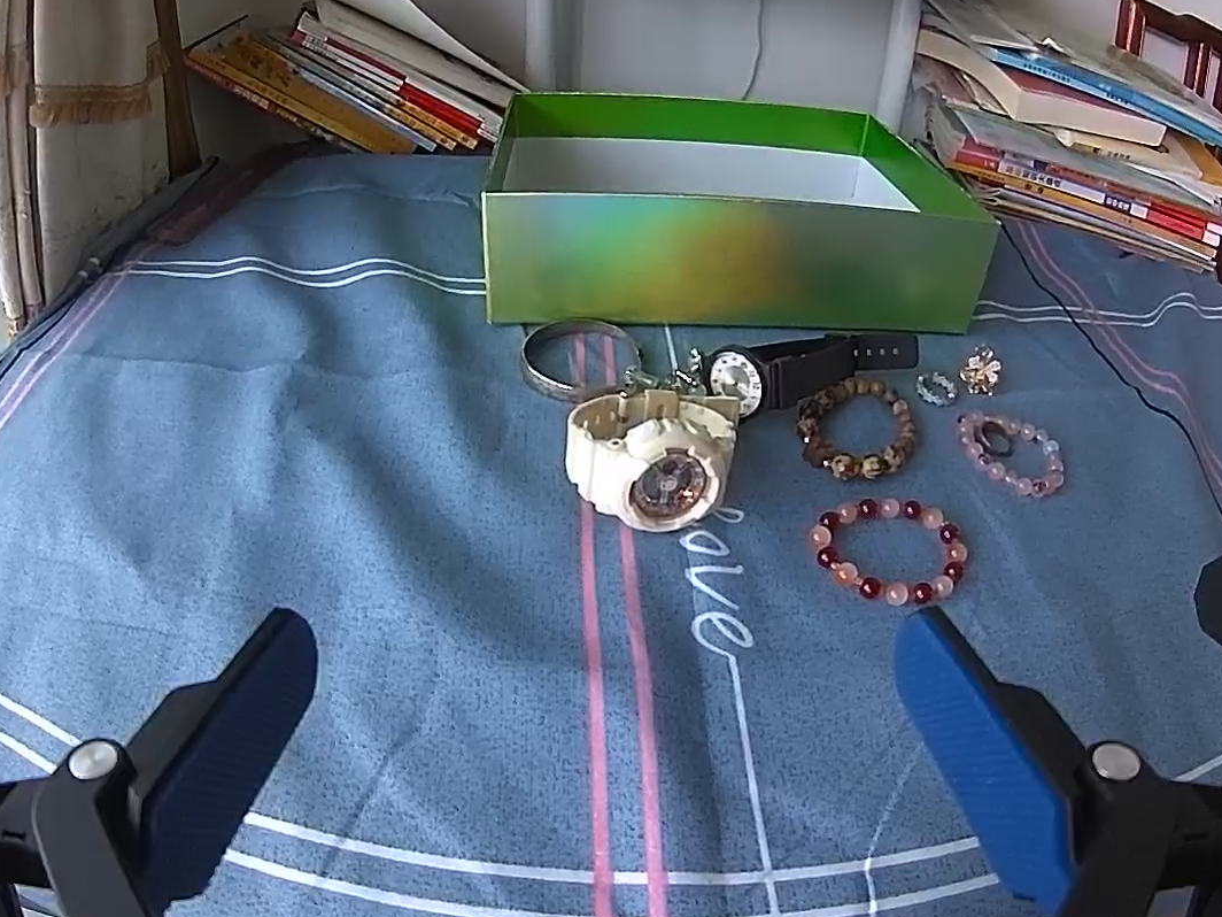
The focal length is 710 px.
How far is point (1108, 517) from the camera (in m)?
0.26
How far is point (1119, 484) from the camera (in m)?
0.28
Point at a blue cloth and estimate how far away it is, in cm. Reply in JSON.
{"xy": [280, 410], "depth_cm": 29.5}
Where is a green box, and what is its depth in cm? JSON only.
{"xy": [618, 208], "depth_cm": 31.9}
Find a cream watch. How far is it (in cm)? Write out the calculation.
Location: (650, 456)
Opposite edges: (566, 449), (729, 469)
Size in the image = √((729 - 566)² + (469 - 449)²) = 164 px
True size ≈ 5.8 cm
Depth = focal length × true size / size in the image = 710 × 5.8 / 164 = 25.1 cm
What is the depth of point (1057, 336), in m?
0.38
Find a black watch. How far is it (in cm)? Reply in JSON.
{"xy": [778, 374], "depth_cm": 29.0}
